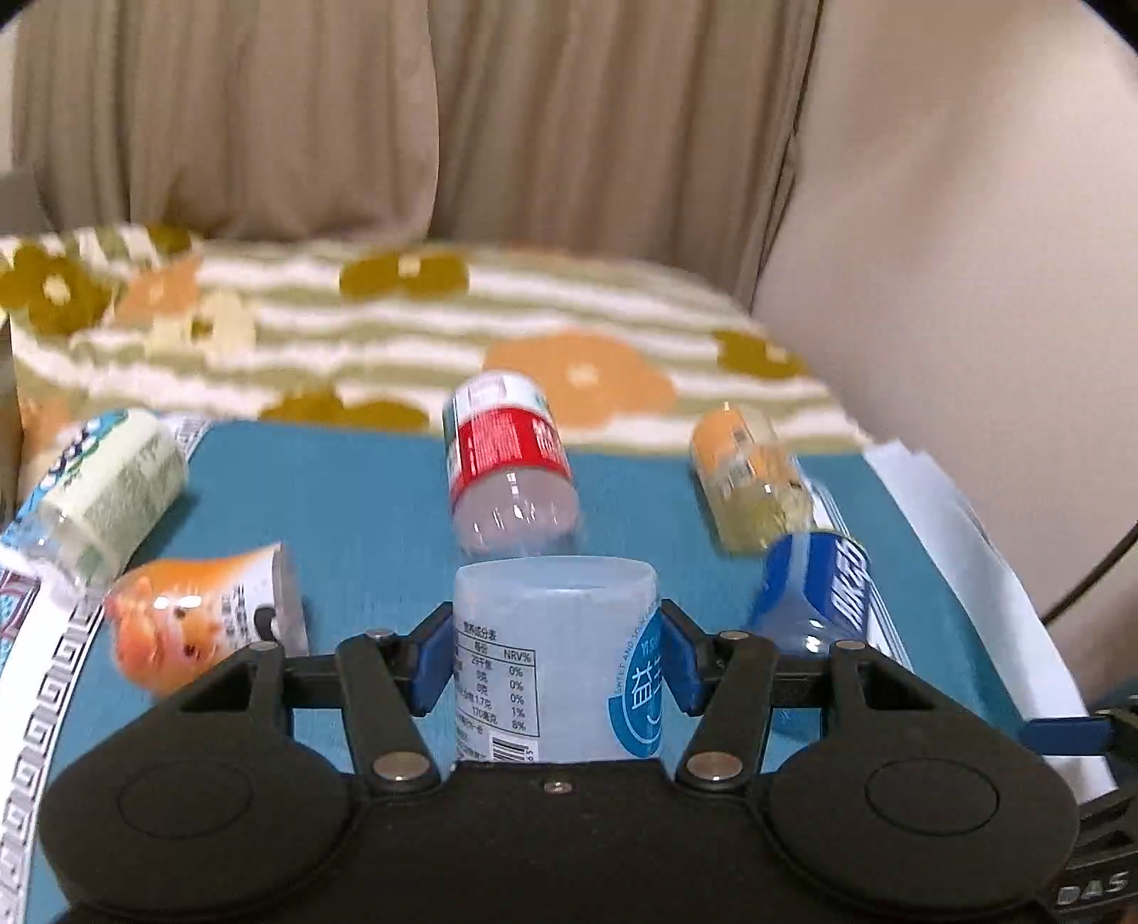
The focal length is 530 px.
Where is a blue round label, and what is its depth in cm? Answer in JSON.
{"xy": [634, 713], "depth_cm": 11.5}
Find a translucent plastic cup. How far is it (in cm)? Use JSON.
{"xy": [559, 678], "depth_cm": 11.0}
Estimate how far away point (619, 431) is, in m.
0.702
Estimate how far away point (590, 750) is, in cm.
11.1
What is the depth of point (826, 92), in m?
0.848
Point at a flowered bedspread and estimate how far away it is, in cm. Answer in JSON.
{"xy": [321, 332], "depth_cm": 79.9}
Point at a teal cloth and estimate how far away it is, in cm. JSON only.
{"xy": [357, 505], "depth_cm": 29.4}
